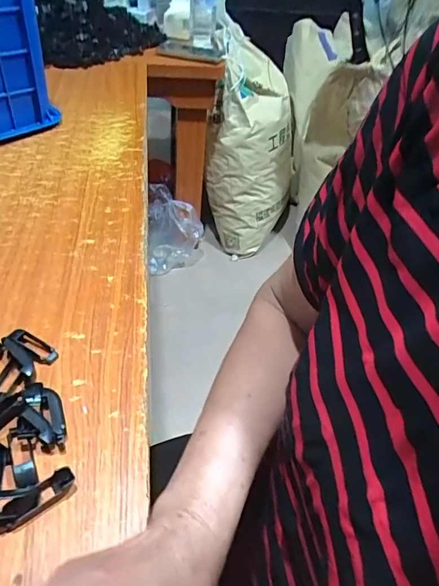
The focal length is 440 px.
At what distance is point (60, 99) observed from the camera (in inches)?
32.01

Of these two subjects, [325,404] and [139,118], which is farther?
[139,118]

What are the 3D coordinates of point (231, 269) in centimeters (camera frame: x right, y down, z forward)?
(3.7, -7.6, 139.9)

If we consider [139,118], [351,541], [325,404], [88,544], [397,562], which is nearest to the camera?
[397,562]

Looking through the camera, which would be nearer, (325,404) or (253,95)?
(325,404)

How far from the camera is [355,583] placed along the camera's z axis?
232 millimetres

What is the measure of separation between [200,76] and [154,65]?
0.403 feet

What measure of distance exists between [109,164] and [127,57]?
0.501m

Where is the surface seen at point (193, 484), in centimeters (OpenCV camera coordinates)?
(-1.7, 12.3, 28.3)

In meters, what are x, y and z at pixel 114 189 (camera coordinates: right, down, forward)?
(-0.152, -0.149, 0.637)

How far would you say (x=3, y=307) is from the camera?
1.510ft

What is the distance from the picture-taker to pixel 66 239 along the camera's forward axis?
21.50 inches

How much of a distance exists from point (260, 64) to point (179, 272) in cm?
69.8

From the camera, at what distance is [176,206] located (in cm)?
131.2

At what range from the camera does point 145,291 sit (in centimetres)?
50.0

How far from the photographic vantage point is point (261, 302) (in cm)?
39.3

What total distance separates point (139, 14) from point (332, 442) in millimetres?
1346

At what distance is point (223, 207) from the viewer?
4.517ft

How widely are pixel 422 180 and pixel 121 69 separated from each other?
94.1 cm

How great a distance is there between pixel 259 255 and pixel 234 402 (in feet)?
3.775

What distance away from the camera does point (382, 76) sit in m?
1.066

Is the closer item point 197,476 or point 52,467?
point 197,476

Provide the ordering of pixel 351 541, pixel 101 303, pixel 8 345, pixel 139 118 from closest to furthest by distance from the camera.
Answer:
pixel 351 541 → pixel 8 345 → pixel 101 303 → pixel 139 118
